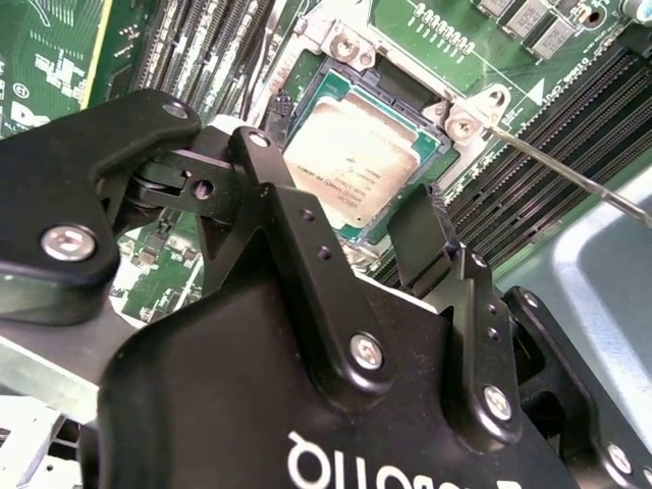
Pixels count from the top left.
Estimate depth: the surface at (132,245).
approximately 0.184 m
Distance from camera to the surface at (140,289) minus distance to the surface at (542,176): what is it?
approximately 0.056 m
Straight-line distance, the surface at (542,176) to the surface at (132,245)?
approximately 0.173 m
